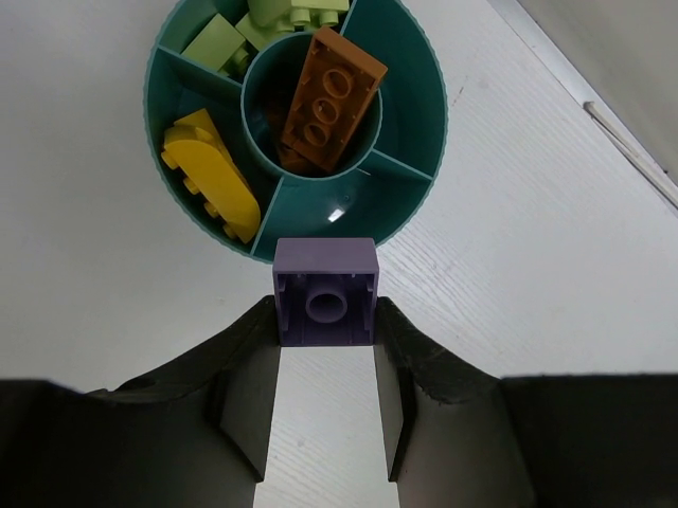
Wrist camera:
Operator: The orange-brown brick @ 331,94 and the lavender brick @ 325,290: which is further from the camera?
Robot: Looks like the orange-brown brick.
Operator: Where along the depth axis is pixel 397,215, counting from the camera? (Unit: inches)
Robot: That's 9.1 in.
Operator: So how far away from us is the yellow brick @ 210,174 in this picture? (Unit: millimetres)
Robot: 200 mm, roughly.
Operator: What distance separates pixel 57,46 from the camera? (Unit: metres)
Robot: About 0.254 m from the camera.
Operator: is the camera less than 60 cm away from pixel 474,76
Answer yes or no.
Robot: Yes
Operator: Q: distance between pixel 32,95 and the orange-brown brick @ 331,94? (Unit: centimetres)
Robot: 20.5 cm or so.
